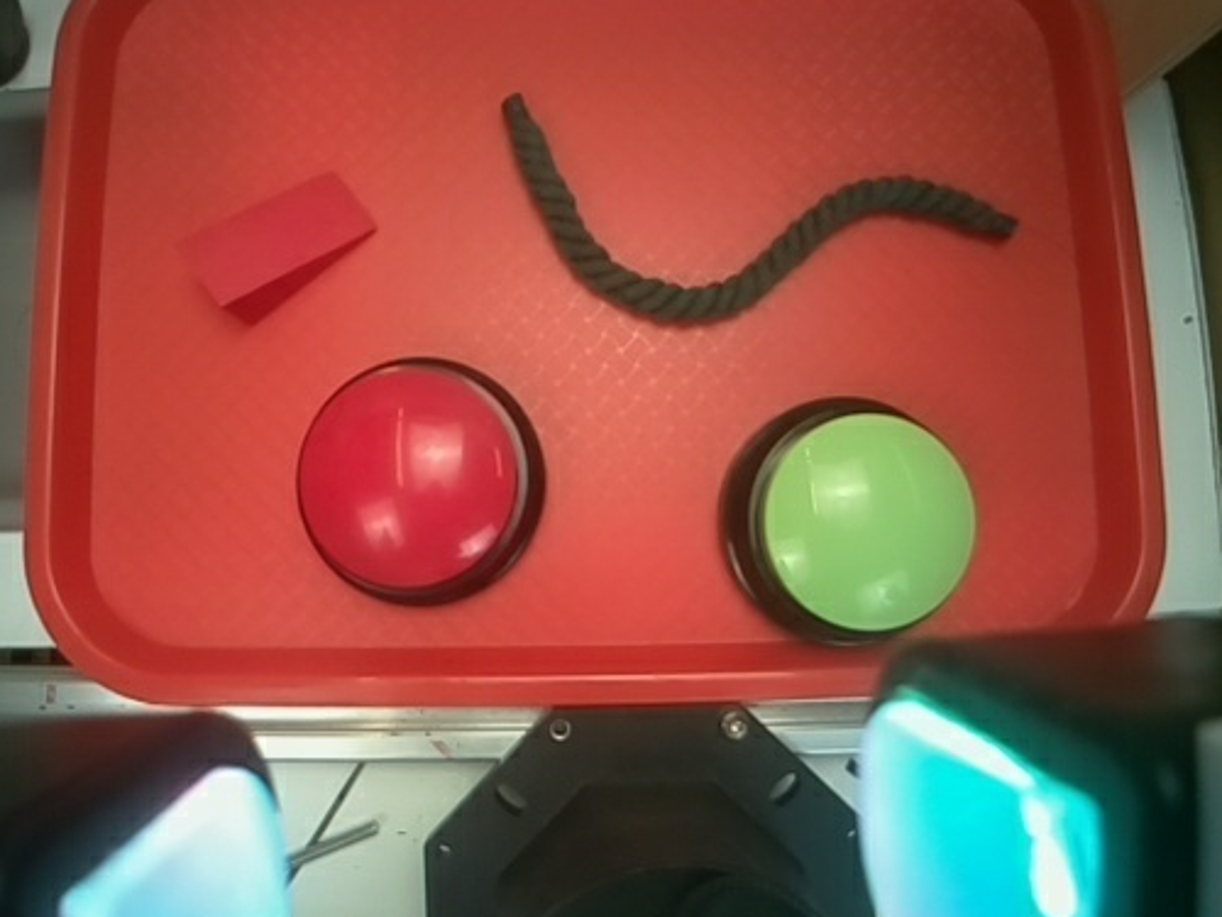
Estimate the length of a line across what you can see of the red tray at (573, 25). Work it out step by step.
Real span ≈ 40.9 cm
Edge pixels: (37, 304), (1142, 304)
Apparent span = 1142 - 37 = 1105 px
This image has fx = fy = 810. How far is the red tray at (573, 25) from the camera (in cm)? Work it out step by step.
Depth = focal length × real span / apparent span = 810 × 40.9 / 1105 = 30.0 cm
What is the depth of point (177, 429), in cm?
29.7
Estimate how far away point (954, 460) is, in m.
0.27
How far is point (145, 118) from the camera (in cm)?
30.7
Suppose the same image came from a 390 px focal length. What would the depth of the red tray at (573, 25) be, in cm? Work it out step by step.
Depth = focal length × real span / apparent span = 390 × 40.9 / 1105 = 14.4 cm
